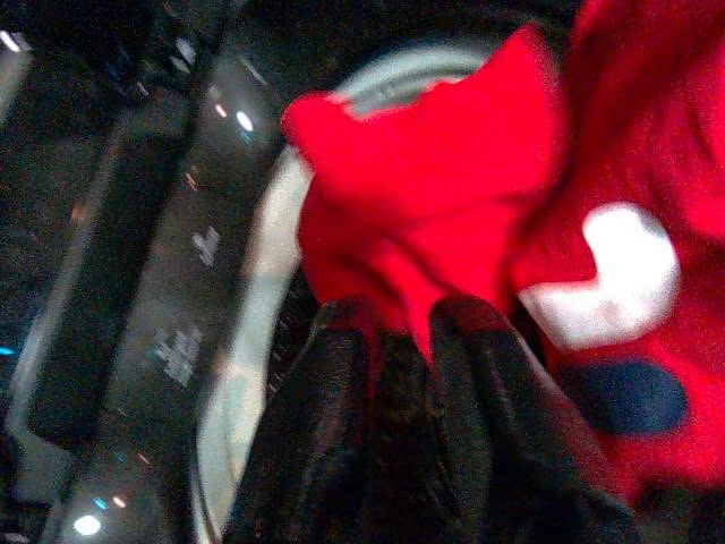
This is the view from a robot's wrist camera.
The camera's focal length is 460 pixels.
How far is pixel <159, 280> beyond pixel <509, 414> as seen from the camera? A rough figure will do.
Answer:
About 229mm.
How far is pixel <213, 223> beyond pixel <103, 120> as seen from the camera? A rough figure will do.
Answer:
About 69mm.
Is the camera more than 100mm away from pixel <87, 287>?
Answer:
Yes.
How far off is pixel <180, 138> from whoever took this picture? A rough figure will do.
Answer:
About 281mm.
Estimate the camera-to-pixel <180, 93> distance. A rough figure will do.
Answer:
About 274mm.
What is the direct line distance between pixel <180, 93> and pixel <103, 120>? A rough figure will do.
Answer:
About 48mm.
